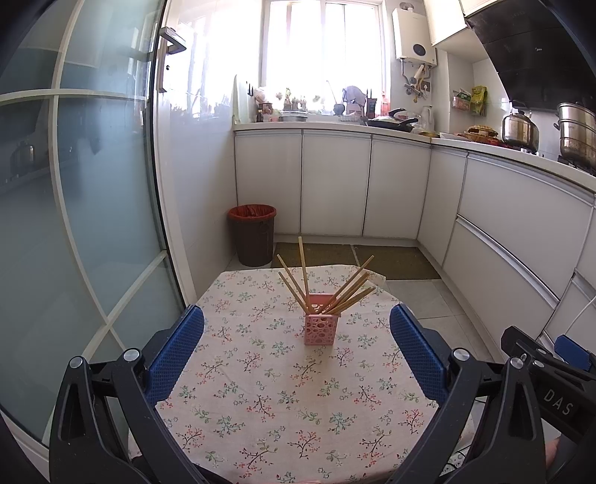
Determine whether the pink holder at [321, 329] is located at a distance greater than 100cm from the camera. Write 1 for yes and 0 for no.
0
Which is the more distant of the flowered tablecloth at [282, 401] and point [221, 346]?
point [221, 346]
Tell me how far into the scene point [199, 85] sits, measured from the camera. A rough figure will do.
71cm
